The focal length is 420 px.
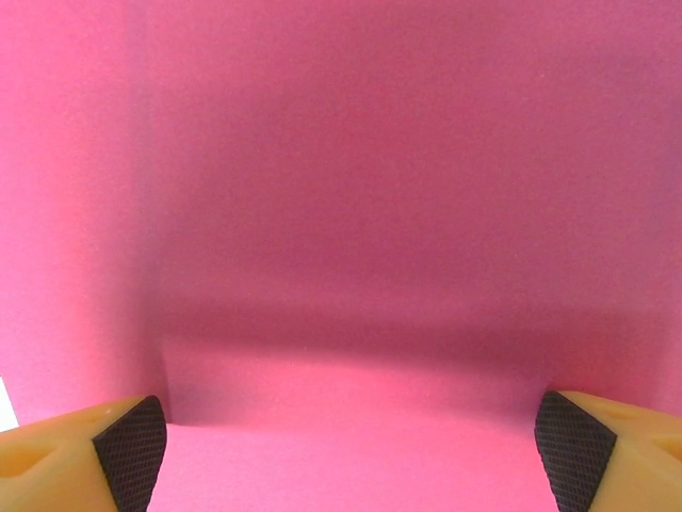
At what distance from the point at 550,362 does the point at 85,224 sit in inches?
4.03

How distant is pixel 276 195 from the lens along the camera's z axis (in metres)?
0.083

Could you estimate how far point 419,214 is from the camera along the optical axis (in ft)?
0.271

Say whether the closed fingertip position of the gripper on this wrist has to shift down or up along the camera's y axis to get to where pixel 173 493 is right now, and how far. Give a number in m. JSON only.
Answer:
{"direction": "down", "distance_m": 0.024}

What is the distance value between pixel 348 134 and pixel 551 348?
61 millimetres

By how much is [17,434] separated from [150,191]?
0.049 meters

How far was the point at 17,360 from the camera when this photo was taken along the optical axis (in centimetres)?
9.7

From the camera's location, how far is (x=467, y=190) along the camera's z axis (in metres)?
0.081

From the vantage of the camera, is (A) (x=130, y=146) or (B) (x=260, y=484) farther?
(B) (x=260, y=484)

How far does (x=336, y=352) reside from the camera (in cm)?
9.2

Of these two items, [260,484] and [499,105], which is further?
[260,484]

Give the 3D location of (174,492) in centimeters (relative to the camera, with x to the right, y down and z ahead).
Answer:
(-4.2, 5.8, 10.5)

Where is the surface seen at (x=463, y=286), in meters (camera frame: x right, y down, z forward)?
(0.025, 0.005, 0.086)

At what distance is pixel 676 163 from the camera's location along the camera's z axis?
0.253 feet

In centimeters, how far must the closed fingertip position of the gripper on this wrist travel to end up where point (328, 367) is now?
1.2

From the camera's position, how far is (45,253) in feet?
0.294

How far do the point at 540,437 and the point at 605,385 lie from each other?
18 millimetres

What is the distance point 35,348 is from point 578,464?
118mm

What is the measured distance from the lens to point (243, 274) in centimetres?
8.8

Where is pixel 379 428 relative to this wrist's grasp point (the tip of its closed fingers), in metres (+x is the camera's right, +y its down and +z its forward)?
(0.007, 0.004, 0.003)

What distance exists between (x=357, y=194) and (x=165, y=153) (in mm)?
39

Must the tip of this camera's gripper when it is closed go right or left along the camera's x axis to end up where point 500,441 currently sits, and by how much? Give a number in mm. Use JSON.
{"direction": "right", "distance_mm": 34}

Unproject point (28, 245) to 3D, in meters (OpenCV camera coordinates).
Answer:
(-0.067, -0.003, 0.089)

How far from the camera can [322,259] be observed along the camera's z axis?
8.6 centimetres
